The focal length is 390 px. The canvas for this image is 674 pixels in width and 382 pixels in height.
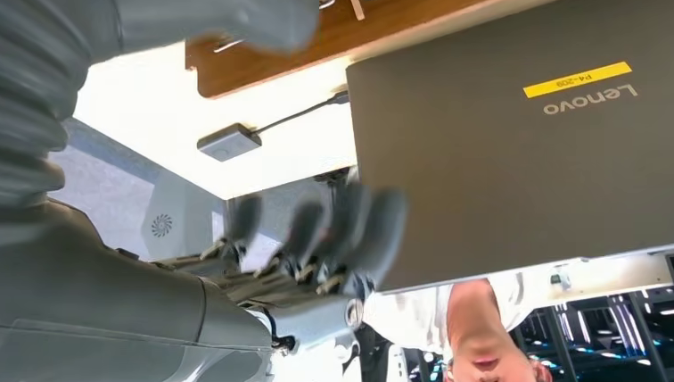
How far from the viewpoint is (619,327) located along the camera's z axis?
199.80 inches

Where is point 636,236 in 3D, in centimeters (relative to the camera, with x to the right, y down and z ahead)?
(17.8, 2.7, 23.0)

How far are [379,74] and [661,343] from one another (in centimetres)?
644.8

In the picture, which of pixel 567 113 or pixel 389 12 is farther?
pixel 567 113

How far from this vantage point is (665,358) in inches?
191.81

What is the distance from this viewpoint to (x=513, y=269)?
0.241m

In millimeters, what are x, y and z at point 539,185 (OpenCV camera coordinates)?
(139, -4, 266)

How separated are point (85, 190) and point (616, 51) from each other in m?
2.622

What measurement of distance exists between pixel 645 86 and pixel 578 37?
0.231 feet

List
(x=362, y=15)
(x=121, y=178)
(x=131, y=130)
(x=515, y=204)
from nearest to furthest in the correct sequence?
(x=362, y=15), (x=515, y=204), (x=131, y=130), (x=121, y=178)

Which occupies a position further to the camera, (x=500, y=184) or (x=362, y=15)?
(x=500, y=184)

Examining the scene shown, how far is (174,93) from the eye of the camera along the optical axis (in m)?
0.415

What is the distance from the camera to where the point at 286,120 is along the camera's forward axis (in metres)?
0.489

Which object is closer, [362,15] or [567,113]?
[362,15]

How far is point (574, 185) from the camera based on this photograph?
0.849 ft

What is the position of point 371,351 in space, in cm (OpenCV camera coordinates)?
(17.1, 79.7, 188.7)

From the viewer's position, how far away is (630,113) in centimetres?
27.5

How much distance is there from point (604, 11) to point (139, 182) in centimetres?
239.5

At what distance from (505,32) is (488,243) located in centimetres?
21.1

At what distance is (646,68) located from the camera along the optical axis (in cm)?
29.1

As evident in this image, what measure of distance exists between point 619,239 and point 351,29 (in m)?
0.199

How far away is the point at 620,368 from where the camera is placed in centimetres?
502.0

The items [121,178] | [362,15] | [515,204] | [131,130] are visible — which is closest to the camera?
[362,15]
